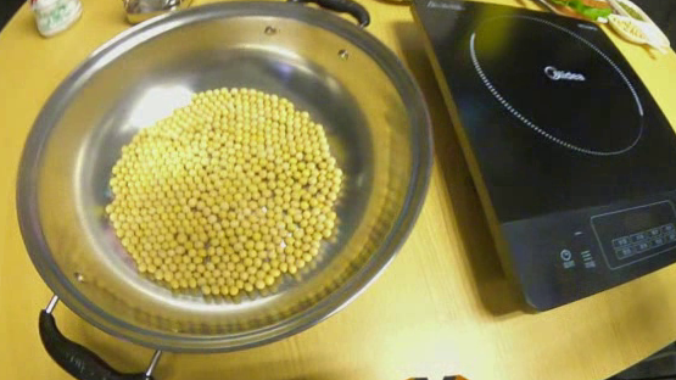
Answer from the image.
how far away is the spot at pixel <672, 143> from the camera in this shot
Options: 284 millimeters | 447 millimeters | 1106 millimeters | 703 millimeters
284 millimeters
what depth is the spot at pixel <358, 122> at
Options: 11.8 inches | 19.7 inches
11.8 inches
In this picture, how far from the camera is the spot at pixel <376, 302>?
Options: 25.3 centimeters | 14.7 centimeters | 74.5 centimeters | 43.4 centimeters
25.3 centimeters
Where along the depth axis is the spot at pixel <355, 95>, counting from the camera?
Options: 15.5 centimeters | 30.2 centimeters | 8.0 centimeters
30.2 centimeters
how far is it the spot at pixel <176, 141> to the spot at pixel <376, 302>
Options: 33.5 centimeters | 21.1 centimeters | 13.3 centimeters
21.1 centimeters
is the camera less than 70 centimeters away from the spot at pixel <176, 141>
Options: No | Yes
Yes
